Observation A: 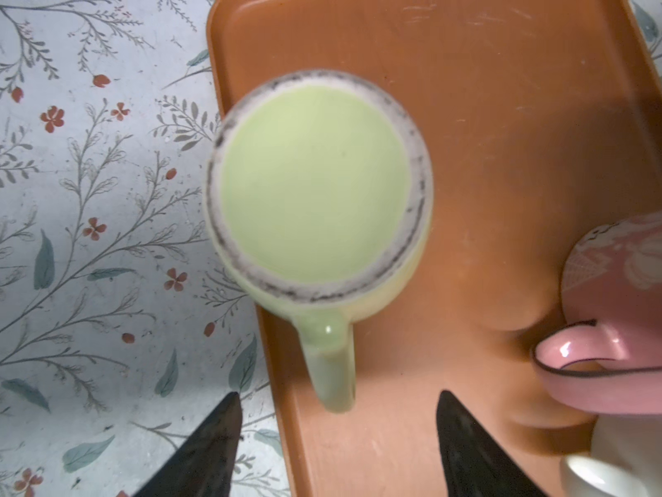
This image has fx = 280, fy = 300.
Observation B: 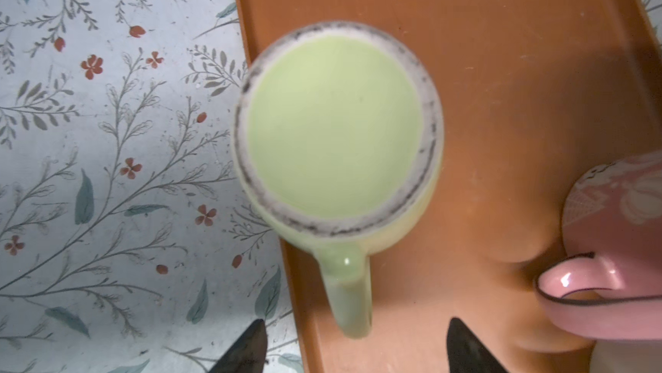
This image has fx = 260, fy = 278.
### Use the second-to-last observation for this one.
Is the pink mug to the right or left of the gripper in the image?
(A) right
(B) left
A

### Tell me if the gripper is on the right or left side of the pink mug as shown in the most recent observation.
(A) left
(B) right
A

